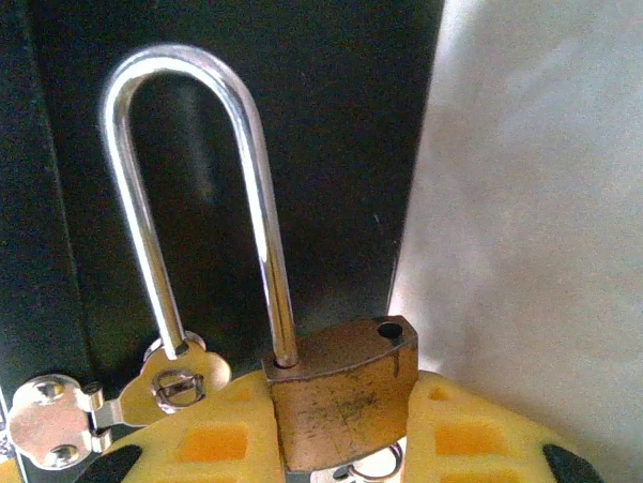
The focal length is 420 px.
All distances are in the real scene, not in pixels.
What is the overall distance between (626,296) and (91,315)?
10.3 centimetres

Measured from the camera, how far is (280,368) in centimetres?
8.6

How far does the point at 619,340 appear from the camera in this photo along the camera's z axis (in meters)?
0.064

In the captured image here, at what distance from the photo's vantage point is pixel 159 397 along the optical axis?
10.1cm

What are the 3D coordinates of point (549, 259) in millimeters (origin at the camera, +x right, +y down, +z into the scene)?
(40, 3, 72)

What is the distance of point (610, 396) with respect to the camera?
66 millimetres

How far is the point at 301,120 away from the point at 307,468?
70 millimetres

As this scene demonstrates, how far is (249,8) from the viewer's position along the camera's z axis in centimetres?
8.2

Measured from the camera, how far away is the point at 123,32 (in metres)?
0.076

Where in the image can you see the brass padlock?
[342,393]

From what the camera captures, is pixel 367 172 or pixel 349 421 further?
pixel 367 172

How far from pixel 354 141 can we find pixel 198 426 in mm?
70

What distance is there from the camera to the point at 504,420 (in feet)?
0.243

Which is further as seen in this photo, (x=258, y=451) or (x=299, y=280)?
(x=299, y=280)

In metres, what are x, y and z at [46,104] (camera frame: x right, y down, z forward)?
(-0.049, -0.025, 0.075)

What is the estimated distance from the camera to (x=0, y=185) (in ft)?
0.252

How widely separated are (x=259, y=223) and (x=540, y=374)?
0.199ft

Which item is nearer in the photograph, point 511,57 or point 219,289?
point 511,57

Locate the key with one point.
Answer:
(326,479)
